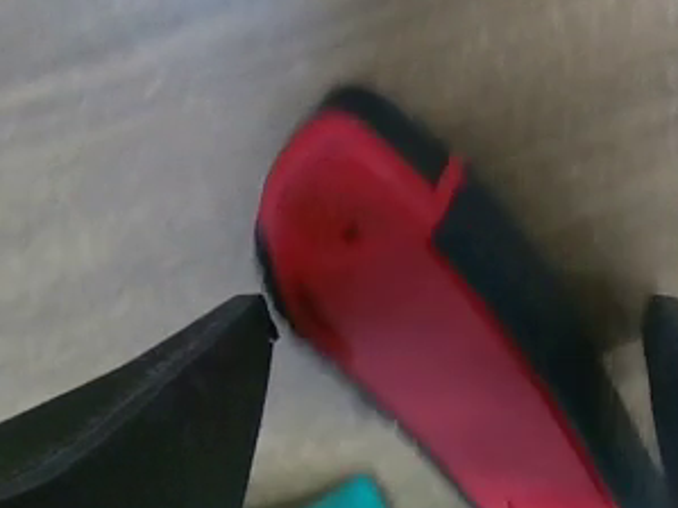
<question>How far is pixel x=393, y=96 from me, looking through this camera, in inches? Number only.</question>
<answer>5.4</answer>
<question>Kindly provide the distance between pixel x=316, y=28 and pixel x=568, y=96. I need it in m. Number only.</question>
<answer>0.039</answer>
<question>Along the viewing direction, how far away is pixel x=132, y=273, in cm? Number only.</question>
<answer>16.7</answer>
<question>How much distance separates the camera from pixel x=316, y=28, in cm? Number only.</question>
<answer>13.4</answer>
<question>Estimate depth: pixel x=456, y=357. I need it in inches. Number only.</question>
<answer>5.1</answer>
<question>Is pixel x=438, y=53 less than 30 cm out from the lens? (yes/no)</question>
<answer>yes</answer>
